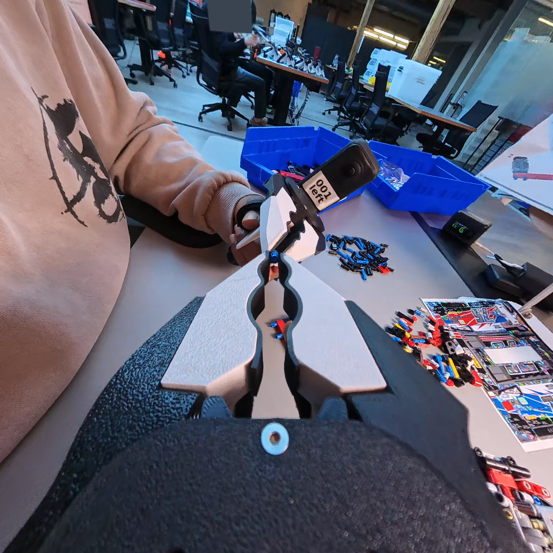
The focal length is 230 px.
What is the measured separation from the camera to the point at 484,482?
0.047 metres

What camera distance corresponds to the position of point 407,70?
3366 millimetres

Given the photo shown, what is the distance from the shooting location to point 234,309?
0.090m

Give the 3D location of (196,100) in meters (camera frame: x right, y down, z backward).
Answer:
(-1.188, -2.619, -3.461)

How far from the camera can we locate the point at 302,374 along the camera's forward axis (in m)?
0.071

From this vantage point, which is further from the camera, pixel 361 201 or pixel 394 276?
pixel 361 201

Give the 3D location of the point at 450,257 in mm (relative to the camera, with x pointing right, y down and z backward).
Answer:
(379, -41, -506)

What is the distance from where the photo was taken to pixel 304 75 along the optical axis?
7.598ft

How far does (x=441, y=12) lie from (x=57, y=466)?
6357 mm

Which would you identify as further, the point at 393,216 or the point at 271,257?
the point at 393,216

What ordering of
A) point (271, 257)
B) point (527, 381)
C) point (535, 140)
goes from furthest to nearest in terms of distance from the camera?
point (535, 140) > point (527, 381) > point (271, 257)

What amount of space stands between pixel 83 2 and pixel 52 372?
71.9 cm

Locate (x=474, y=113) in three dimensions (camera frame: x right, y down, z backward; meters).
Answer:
(2.618, -2.160, -3.072)

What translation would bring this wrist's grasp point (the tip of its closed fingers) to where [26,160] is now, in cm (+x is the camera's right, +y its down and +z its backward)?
(-18.7, -7.2, -2.1)

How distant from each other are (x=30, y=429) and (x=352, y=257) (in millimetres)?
423

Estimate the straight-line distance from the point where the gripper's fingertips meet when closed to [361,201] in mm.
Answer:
536

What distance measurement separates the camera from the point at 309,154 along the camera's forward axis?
666 mm

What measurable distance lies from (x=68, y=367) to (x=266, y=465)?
225 mm

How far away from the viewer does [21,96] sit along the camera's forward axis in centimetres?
17.1

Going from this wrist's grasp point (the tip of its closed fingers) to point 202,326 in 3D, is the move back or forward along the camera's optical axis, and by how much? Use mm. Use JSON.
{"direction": "back", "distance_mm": 70}

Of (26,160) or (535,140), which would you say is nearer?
(26,160)

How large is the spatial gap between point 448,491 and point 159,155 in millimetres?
404

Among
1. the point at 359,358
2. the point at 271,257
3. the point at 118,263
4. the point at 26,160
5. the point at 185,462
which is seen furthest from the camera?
the point at 118,263

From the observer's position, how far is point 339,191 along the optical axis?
10.39 inches

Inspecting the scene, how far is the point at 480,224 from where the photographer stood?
0.535 metres

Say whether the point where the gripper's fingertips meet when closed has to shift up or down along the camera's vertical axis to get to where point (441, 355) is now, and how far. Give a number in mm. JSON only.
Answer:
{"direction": "down", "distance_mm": 118}

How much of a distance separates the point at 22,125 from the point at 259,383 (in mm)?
278
